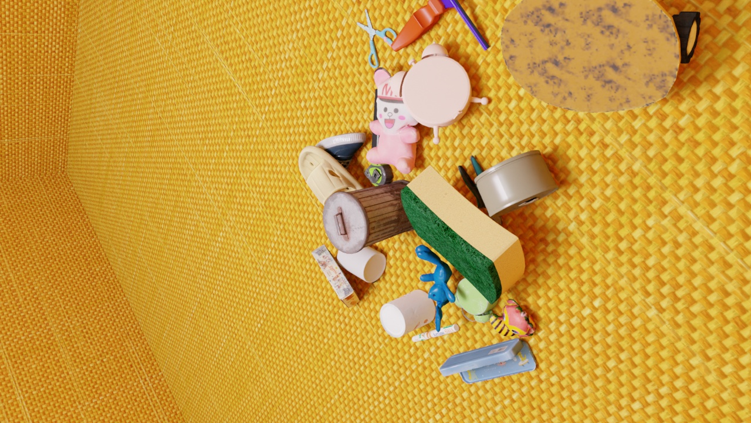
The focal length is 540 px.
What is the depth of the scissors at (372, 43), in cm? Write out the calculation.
Edge pixels: (393, 29), (371, 67)
True size parallel to the image plane ~ 9.8 cm
Size in the image = sqrt((393 - 371)**2 + (67 - 29)**2) = 44 px
Distance = focal length * true size / size in the image = 540 * 9.8 / 44 = 120.3 cm
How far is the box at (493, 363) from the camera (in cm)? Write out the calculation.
Edge pixels: (441, 373), (533, 353)
True size parallel to the image plane ~ 19.6 cm
Size in the image = sqrt((533 - 441)**2 + (373 - 353)**2) = 94 px
Distance = focal length * true size / size in the image = 540 * 19.6 / 94 = 112.6 cm
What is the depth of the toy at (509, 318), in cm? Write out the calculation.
Edge pixels: (504, 305), (532, 334)
True size parallel to the image plane ~ 8.0 cm
Size in the image = sqrt((532 - 504)**2 + (334 - 305)**2) = 40 px
Distance = focal length * true size / size in the image = 540 * 8.0 / 40 = 108.0 cm
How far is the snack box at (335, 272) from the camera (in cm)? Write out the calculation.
Edge pixels: (317, 247), (353, 305)
True size parallel to the image plane ~ 17.5 cm
Size in the image = sqrt((353 - 317)**2 + (305 - 247)**2) = 68 px
Distance = focal length * true size / size in the image = 540 * 17.5 / 68 = 139.0 cm
